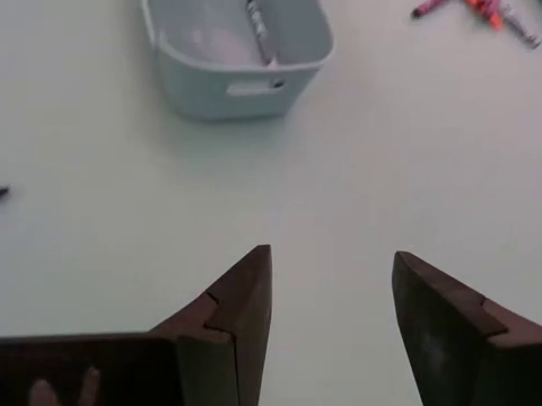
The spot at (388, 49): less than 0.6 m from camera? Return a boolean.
true

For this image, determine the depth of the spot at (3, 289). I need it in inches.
I'd say 7.0 in.

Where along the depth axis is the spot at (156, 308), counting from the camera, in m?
Roughly 0.189 m.

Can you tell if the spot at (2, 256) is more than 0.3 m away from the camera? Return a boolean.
false

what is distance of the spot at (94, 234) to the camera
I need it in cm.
About 19.7 cm.

